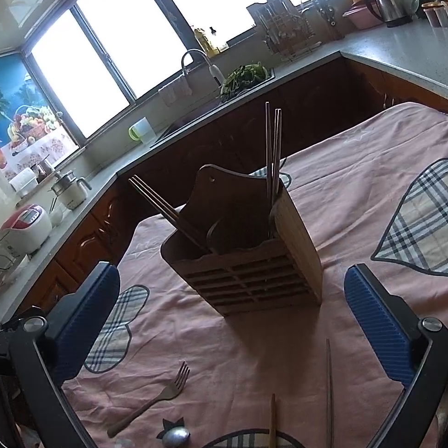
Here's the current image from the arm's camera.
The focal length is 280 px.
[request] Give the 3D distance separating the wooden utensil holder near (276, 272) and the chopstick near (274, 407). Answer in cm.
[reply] Looks like 14.5 centimetres.
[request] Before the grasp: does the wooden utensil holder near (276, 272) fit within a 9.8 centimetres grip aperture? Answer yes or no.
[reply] No.
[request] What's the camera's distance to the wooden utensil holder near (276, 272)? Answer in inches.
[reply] Somewhere near 11.1 inches.
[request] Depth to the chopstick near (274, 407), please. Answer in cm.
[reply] Looks like 21.0 centimetres.
